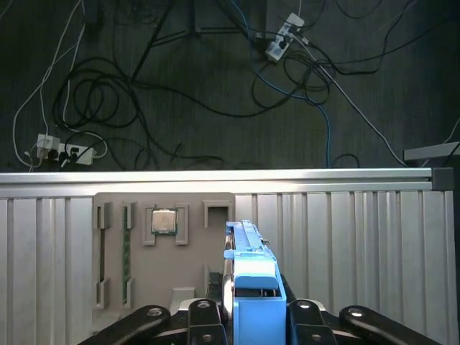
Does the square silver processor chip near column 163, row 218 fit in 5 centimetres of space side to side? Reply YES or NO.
YES
